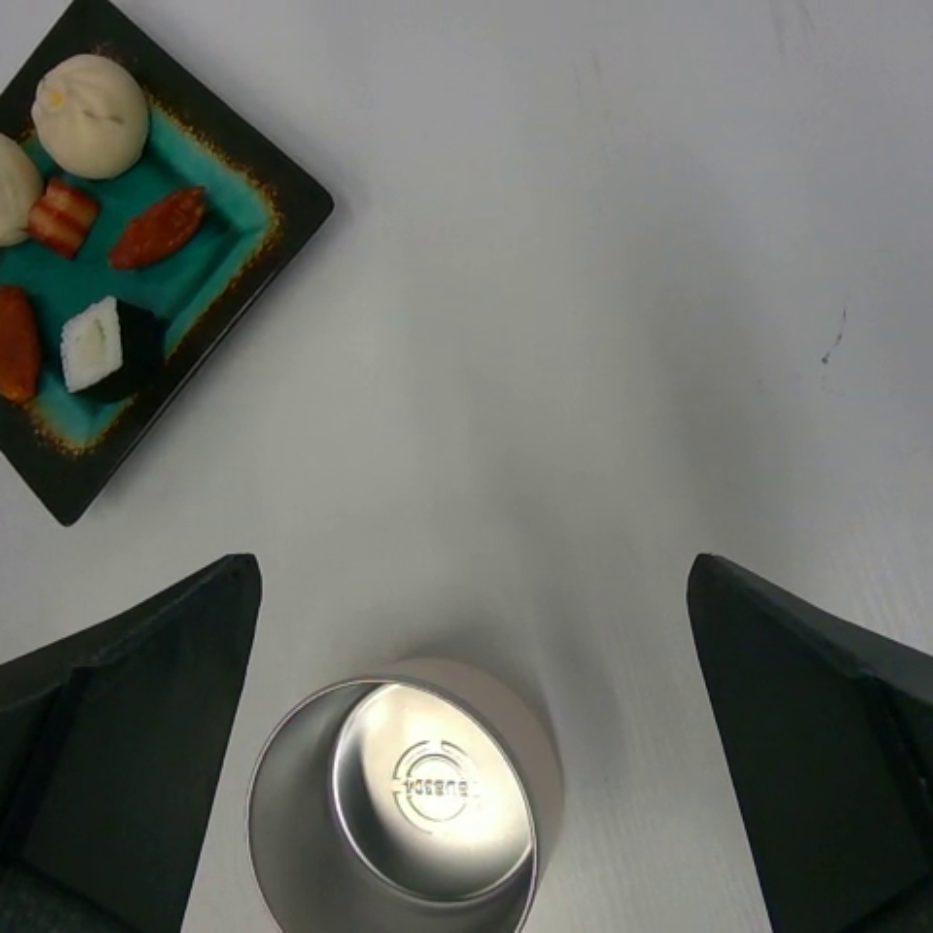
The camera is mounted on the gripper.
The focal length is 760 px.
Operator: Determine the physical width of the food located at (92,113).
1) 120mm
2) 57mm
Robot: 2
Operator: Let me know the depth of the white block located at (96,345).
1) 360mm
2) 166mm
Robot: 1
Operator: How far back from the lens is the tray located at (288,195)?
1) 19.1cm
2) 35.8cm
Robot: 2
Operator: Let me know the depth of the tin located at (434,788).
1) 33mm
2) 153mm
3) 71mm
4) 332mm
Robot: 4
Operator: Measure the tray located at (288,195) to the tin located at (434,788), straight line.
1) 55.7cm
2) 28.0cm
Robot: 2
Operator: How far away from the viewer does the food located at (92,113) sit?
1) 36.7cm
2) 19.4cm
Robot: 1
